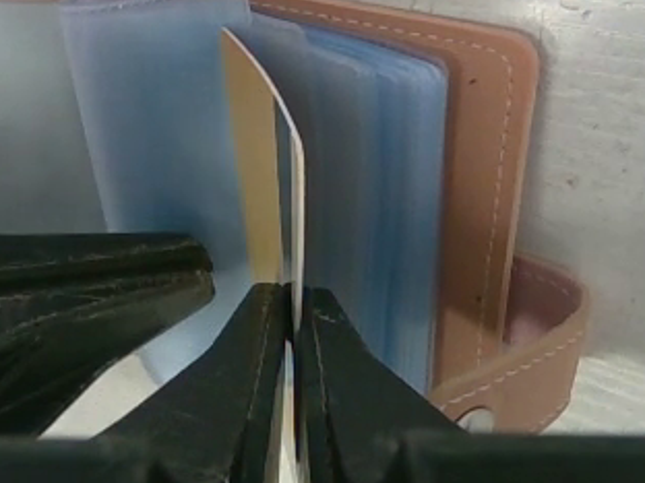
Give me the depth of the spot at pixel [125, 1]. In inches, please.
6.2 inches.
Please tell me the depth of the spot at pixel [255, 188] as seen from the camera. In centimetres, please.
16.0 centimetres.
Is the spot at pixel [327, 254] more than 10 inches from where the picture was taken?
Nope.
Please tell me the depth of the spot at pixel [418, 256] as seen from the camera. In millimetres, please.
151 millimetres.
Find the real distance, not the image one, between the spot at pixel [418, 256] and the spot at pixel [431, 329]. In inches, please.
0.7 inches.
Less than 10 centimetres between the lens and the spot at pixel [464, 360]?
Nope.
